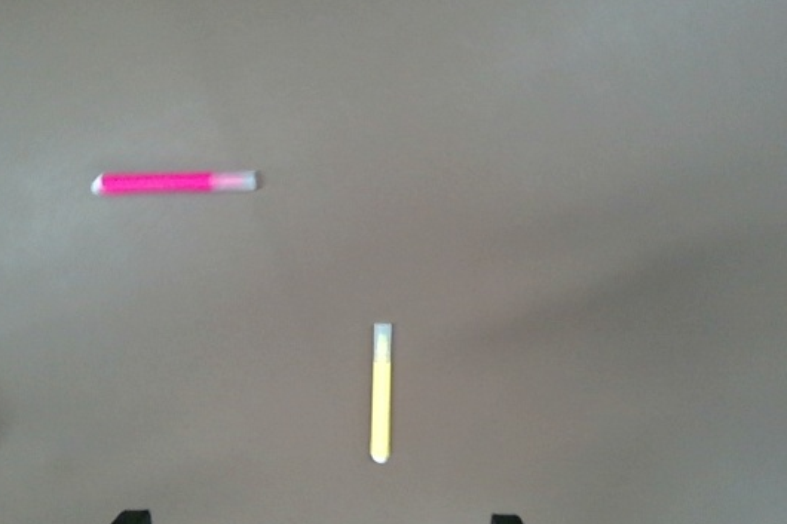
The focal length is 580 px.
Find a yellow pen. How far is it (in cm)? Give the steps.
Location: (382, 328)
Endpoints: (379, 462), (382, 324)
Size in the image = √((382 − 379)² + (462 − 324)²) = 138 px
Actual size ≈ 13.2 cm
Depth = focal length × actual size / size in the image = 580 × 13.2 / 138 = 55.5 cm
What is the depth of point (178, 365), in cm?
51.8
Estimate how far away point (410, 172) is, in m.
0.482
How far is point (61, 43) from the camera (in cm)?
45.7
